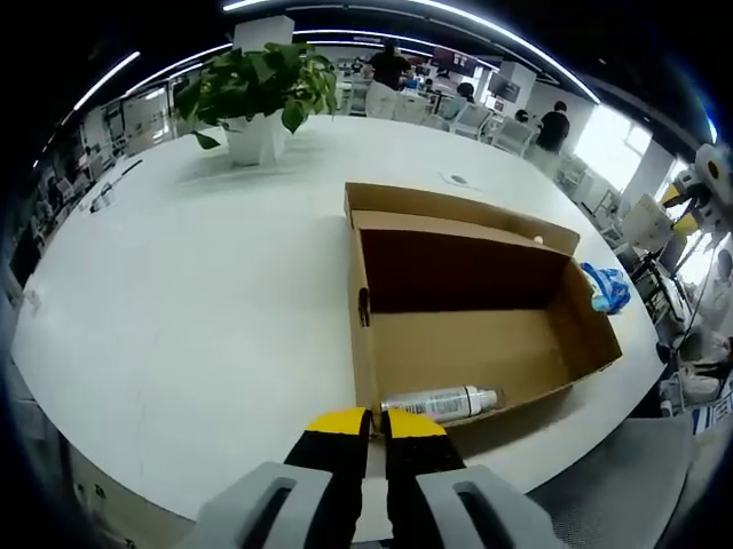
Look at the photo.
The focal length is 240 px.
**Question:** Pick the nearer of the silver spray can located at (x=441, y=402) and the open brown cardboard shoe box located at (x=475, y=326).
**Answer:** silver spray can

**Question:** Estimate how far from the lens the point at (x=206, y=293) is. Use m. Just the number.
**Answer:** 0.231

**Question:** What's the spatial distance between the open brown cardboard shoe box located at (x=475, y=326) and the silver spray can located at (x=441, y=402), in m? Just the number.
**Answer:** 0.115

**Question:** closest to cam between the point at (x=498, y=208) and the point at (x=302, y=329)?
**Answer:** point at (x=302, y=329)

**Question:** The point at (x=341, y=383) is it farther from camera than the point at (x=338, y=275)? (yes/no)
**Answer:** no

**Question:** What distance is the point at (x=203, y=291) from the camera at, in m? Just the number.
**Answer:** 0.232

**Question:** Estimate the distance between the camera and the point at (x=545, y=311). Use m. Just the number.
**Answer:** 0.295

